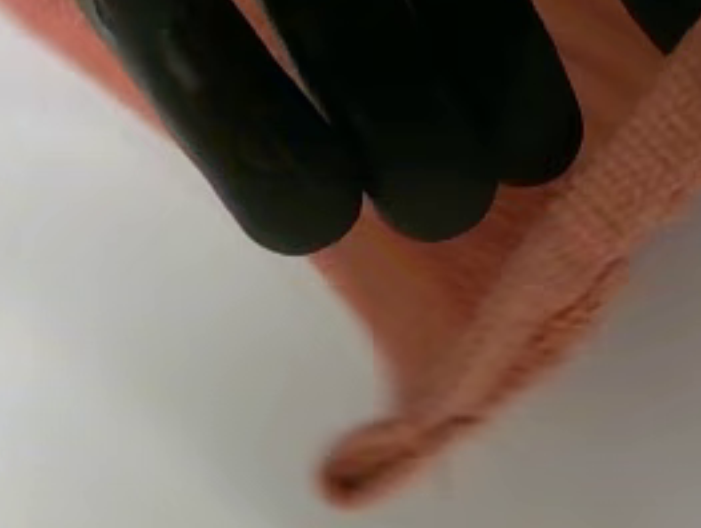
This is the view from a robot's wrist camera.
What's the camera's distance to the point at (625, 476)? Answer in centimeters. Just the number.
17.9
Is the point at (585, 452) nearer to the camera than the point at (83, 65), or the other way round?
point at (585, 452)
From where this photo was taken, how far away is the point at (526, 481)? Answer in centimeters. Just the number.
18.7
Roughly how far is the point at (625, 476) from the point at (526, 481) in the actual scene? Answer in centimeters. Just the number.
1.8
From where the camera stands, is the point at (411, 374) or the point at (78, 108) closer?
point at (411, 374)
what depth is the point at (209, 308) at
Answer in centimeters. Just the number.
22.4
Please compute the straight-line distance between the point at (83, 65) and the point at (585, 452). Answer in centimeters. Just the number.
13.6
